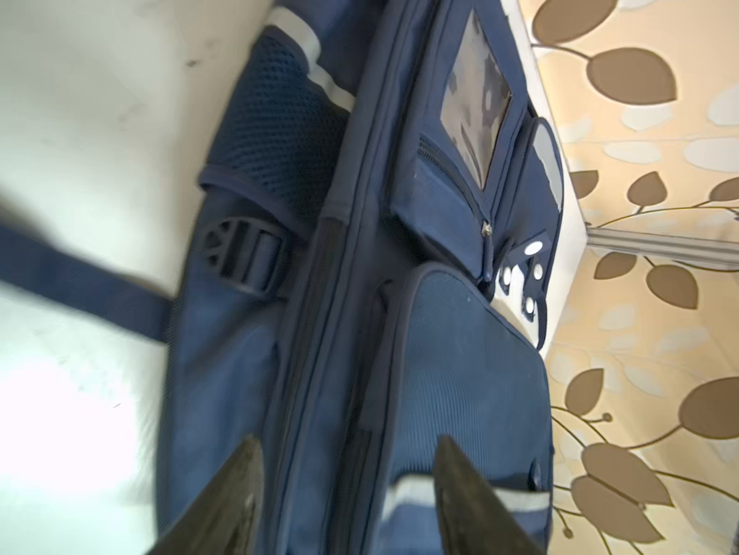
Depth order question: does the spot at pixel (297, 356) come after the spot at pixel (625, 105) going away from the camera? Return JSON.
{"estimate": false}
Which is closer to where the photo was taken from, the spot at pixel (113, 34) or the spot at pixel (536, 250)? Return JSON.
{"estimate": "spot at pixel (113, 34)"}
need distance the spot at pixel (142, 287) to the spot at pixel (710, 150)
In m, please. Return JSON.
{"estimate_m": 0.691}
